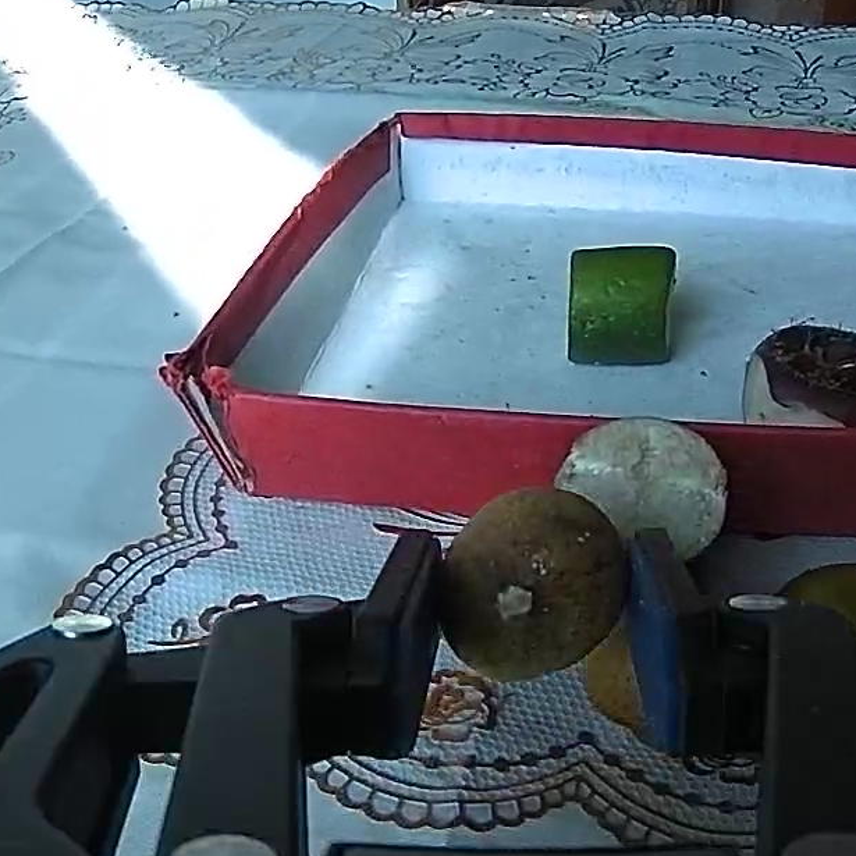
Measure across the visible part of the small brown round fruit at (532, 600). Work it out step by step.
True span: about 2.8 cm
Opposite edges: (532, 487), (532, 677)
Apparent span = 677 - 487 = 190 px
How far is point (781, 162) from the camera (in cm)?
37.3
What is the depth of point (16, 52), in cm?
61.9
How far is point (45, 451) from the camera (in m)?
0.244
